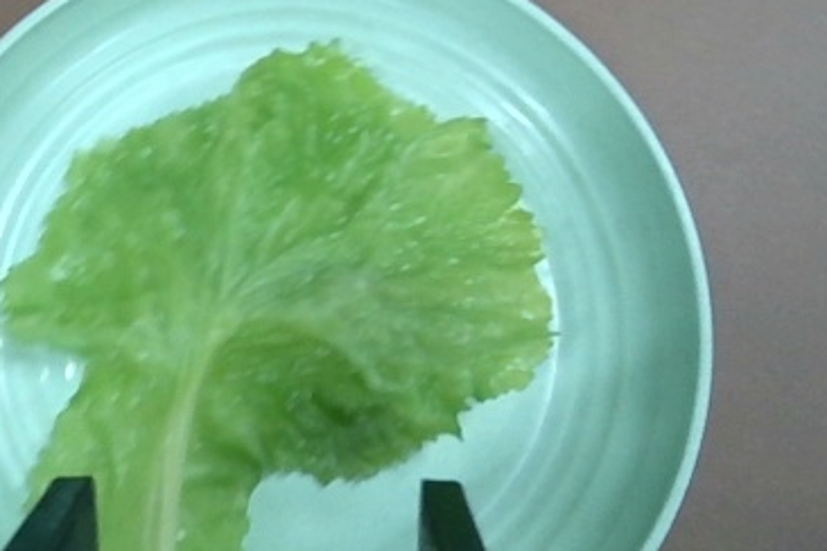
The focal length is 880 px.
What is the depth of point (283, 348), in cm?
20.5
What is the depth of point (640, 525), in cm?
19.8
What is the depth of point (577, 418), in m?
0.22
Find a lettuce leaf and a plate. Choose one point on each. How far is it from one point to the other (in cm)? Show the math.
Lettuce leaf: at (285, 274), depth ≈ 21.0 cm
Plate: at (577, 461), depth ≈ 21.3 cm
Difference across the image ≈ 8.4 cm
Depth difference = 21.3 − 21.0 = 0.3 cm
Total distance = √(difference across the image² + depth difference²) = √(8.4² + 0.3²) = 8.4 cm
